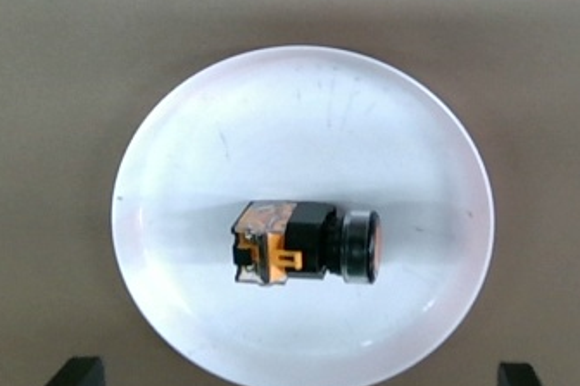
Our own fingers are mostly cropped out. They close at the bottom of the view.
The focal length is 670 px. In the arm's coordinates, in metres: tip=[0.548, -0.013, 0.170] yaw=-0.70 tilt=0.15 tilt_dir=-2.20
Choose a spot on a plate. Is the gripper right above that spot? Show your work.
Plate: pixel (283, 123)
Where the gripper would land: (322, 165)
Gap right in the picture ≈ -0.019 m
Gap up in the picture ≈ 0.022 m
Picture right, in the arm's axes = (cos(yaw), sin(yaw)) = (cos(-0.70), sin(-0.70)) = (0.765, -0.644)
Picture up, in the arm's axes = (-sin(yaw), cos(yaw)) = (0.644, 0.765)
Move = gap right * picture right + gap up * picture up = -0.019 * (0.765, -0.644) + 0.022 * (0.644, 0.765) = (0.000, 0.029) m
Goal = tip + move = (0.548, -0.013) + (0.000, 0.029) = (0.548, 0.016) m
Length of the move = sqrt(0.000^2 + 0.029^2) = 0.029 m
Lined up (within 0.02 m)? 0.029 >= 0.02, so no
